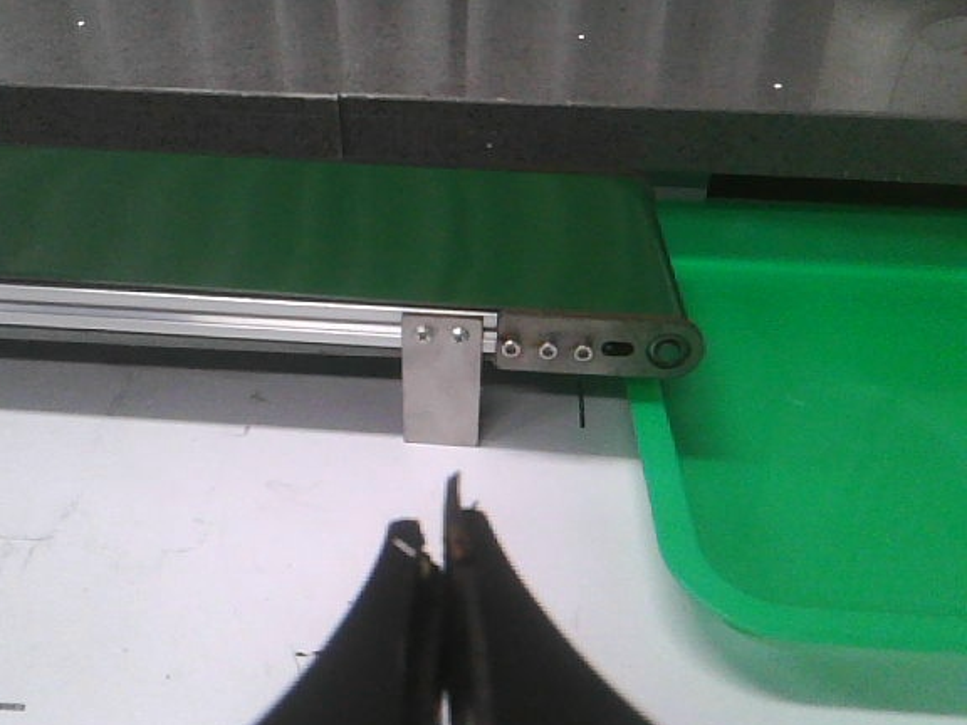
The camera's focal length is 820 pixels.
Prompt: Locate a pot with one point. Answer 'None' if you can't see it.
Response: None

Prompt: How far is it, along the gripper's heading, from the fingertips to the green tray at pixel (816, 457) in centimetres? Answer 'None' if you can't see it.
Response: ~22.8 cm

